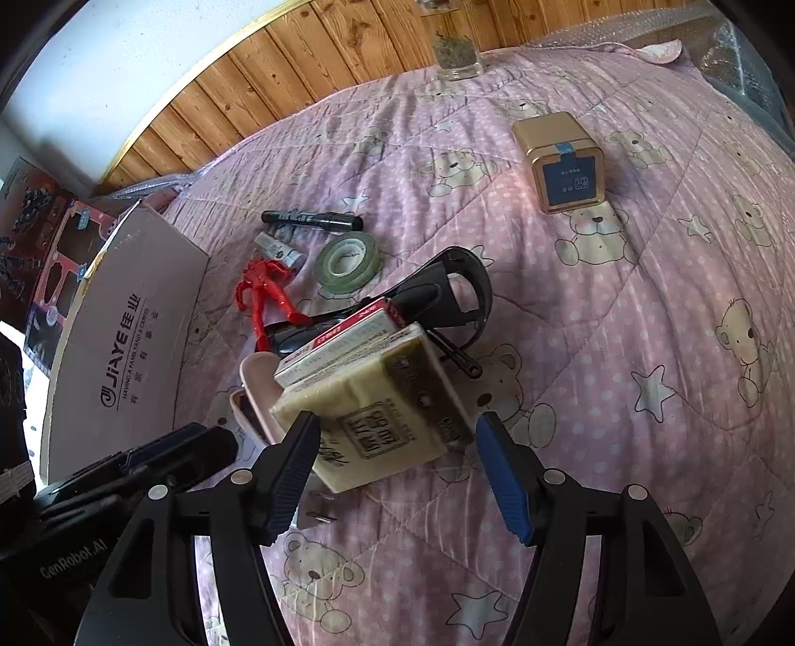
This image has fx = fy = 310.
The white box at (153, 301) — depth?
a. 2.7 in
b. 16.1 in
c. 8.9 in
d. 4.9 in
c.
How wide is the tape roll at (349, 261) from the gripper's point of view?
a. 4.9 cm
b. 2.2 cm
a.
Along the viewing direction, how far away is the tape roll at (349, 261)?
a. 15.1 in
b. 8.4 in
b.
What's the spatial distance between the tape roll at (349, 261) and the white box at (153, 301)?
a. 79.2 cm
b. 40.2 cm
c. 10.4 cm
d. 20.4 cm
d.
